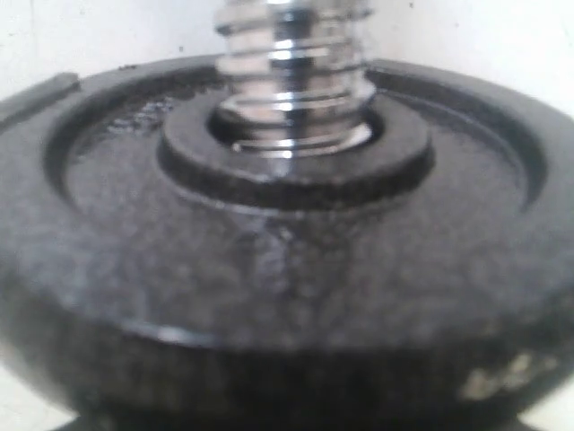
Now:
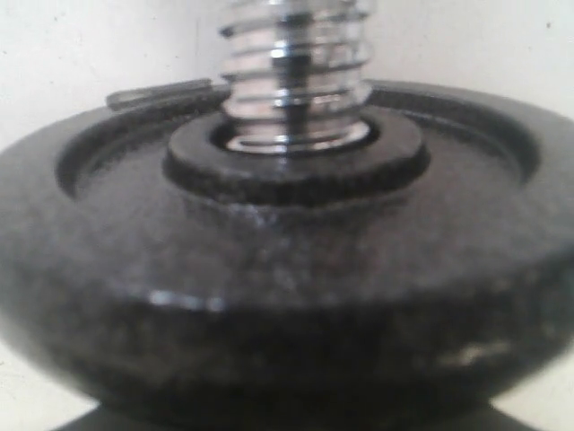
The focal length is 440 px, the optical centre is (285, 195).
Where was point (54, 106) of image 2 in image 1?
out of view
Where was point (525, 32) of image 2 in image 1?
out of view
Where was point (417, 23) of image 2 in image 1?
out of view
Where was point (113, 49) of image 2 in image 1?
out of view
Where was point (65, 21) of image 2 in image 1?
out of view
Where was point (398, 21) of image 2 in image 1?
out of view
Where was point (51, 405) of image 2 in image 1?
out of view
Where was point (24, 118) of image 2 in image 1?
out of view
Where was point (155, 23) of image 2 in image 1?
out of view
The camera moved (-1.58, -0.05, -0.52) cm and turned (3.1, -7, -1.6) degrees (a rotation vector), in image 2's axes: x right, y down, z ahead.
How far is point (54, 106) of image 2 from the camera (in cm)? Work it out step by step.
Same point in image 1: out of view, so can't triangulate
Depth by eye ≈ 12.0 cm
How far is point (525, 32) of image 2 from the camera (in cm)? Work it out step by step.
Same point in image 1: out of view, so can't triangulate
Depth by eye ≈ 11.3 cm
